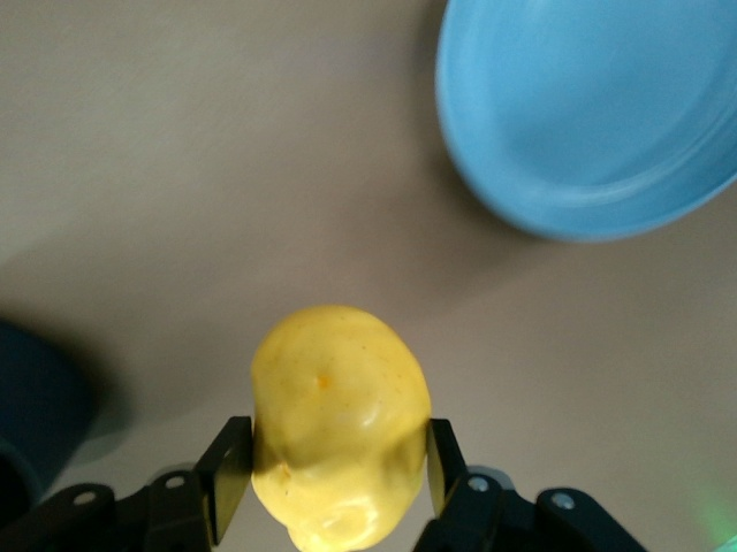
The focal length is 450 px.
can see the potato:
Yes.
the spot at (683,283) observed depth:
0.315m.
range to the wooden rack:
Can't see any wooden rack.
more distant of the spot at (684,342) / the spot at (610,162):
The spot at (684,342).
